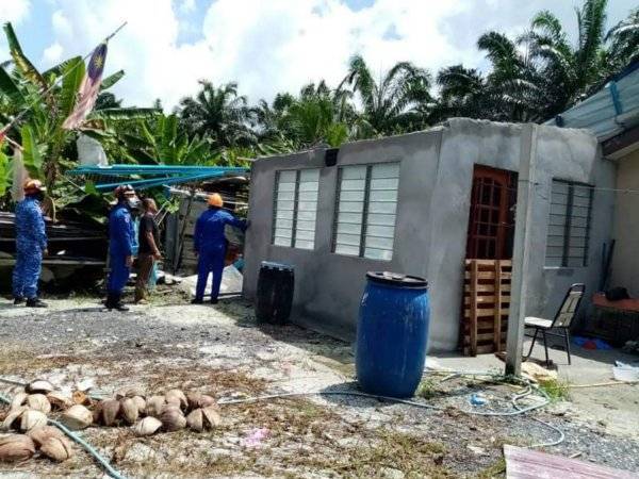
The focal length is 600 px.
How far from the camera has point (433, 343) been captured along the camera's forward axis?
764 cm

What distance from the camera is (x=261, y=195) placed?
37.6 ft

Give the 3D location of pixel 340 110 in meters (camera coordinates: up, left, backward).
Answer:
(6.77, -1.09, -31.47)

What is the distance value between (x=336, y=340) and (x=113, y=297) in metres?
3.76

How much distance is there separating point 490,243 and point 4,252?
8.46 m

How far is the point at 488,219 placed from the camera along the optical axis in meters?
8.52

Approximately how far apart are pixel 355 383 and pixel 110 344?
311 centimetres

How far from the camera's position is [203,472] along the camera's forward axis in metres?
3.71

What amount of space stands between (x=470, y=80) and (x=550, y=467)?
28325 millimetres

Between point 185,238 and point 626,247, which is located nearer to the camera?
point 626,247

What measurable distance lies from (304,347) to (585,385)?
3340 millimetres

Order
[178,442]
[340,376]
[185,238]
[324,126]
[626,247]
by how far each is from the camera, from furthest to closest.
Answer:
[324,126] → [185,238] → [626,247] → [340,376] → [178,442]

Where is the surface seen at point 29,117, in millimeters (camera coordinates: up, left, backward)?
(2703, 6434, -13344)

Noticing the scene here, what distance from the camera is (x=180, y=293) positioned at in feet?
39.2

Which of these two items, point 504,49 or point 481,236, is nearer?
point 481,236

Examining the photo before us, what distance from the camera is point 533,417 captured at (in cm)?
531

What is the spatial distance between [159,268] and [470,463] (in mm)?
11542

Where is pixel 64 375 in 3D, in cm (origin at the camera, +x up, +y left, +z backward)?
(-129, 243, -574)

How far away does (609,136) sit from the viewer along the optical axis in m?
9.71

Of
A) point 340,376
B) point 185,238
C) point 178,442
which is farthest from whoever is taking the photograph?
point 185,238

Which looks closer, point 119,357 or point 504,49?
point 119,357

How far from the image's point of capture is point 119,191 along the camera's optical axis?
9719mm

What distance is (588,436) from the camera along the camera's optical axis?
4914 millimetres
